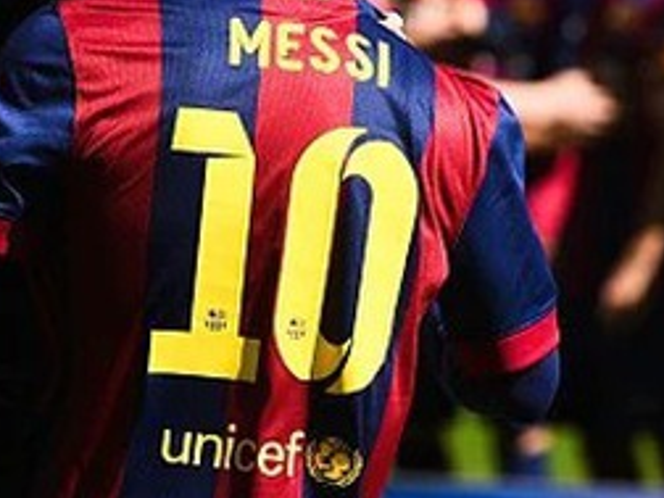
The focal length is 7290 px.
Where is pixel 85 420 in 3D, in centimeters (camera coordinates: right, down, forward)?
(-28, 20, 836)

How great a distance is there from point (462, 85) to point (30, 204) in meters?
0.59

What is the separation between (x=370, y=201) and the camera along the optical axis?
8.36m

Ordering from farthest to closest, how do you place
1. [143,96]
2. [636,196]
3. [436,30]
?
1. [636,196]
2. [436,30]
3. [143,96]

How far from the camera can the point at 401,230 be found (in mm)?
8437

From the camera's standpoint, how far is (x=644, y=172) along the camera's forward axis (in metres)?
20.8

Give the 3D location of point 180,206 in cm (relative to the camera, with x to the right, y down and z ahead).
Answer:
(-17, -5, 828)

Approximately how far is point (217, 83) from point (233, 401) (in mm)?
364

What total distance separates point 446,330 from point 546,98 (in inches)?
308

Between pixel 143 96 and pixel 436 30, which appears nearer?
pixel 143 96

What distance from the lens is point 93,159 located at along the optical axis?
27.2 feet

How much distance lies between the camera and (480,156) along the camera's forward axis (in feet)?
28.2

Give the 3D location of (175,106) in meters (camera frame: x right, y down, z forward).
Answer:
(-0.18, -0.16, 8.28)

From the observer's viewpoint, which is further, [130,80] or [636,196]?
[636,196]

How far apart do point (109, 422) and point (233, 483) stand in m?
0.16

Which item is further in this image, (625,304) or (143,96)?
(625,304)

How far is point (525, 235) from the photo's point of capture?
28.6 ft

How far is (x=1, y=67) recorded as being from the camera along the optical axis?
8.30 metres

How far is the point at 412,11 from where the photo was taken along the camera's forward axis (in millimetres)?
17573

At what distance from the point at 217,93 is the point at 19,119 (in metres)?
0.23

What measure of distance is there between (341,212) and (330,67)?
179 mm

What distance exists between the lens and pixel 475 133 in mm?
8584

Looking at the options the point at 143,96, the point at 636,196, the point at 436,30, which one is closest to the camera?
the point at 143,96
